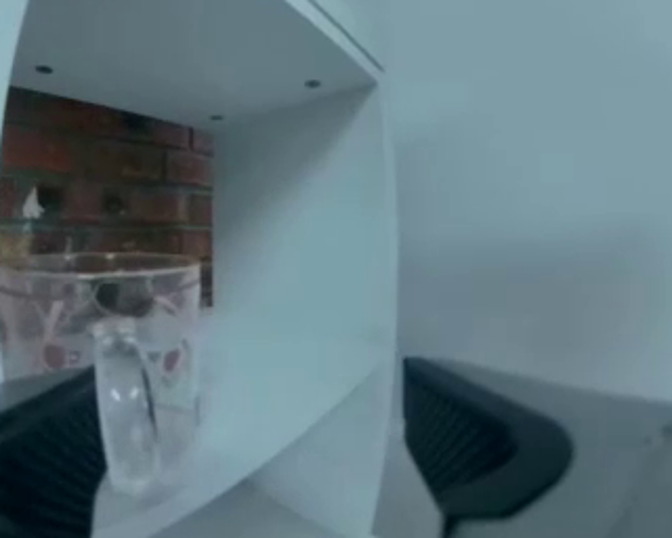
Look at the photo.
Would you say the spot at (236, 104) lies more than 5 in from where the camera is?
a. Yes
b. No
a.
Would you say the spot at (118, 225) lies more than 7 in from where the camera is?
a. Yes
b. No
a.
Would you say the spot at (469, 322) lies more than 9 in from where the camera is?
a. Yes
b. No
a.
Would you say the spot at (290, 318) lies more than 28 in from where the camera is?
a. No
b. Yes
a.
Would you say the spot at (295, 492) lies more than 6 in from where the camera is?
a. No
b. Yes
b.
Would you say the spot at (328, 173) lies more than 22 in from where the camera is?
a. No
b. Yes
a.
